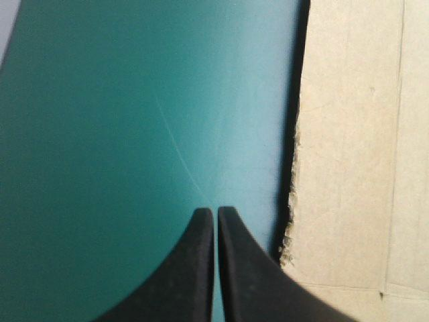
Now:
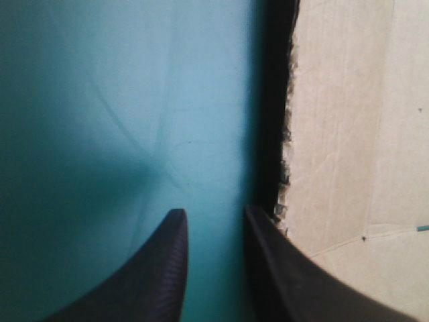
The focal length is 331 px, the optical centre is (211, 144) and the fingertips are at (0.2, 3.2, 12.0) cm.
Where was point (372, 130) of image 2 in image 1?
[381, 198]
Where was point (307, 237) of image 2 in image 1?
[311, 269]
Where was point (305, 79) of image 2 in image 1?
[306, 153]
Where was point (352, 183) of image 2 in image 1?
[359, 237]
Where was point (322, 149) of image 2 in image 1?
[324, 203]
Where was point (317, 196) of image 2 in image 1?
[320, 238]
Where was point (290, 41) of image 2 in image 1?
[294, 129]
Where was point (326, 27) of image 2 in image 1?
[325, 121]
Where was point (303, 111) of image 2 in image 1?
[304, 173]
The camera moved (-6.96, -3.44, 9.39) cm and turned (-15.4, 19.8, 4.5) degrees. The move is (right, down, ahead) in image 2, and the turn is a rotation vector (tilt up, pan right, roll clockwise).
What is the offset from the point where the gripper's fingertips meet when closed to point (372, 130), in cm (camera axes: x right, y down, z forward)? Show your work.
Same point in image 1: (381, 198)
Lens distortion: small
With the camera's turn undone = (381, 198) rotated by (15.4, -19.8, -4.5) degrees = (253, 99)
Shift in x = 253 - 372 = -119 px
Pixels from centre = 253 - 211 = 42 px
Depth = (focal length * move right - pixels from centre * move ahead) / shift = (331 * (-6.96) - 42 * 9.39) / (-119) = (-2303.76 - 394.38) / (-119) = -2698.14 / (-119) = 22.7 cm
Right of the camera = (x - centre x) * depth / focal length = (372 - 211) * 22.7 / 331 = 11.0 cm
Down from the camera = (y - centre y) * depth / focal length = (130 - 144) * 22.7 / 331 = -1.0 cm
Offset = (right, down, depth) - fingertips = (11.0, -1.0, 22.7) - (0.2, 3.2, 12.0) = (10.8, -4.2, 10.7) cm
If I closed now, would that point be between the fingertips? no
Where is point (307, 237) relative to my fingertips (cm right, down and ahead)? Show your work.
Same point in image 1: (311, 269)
Lens distortion: small
With the camera's turn undone = (311, 269) rotated by (15.4, -19.8, -4.5) degrees = (196, 168)
Shift in x = 196 - 307 = -111 px
Pixels from centre = 196 - 211 = -15 px
Depth = (focal length * move right - pixels from centre * move ahead) / shift = (331 * (-6.96) - (-15) * 9.39) / (-111) = (-2303.76 - (-140.85)) / (-111) = -2162.91 / (-111) = 19.5 cm
Right of the camera = (x - centre x) * depth / focal length = (307 - 211) * 19.5 / 331 = 5.7 cm
Down from the camera = (y - centre y) * depth / focal length = (237 - 144) * 19.5 / 331 = 5.5 cm
Offset = (right, down, depth) - fingertips = (5.7, 5.5, 19.5) - (0.2, 3.2, 12.0) = (5.5, 2.3, 7.5) cm
If I closed now, would that point be between the fingertips? no
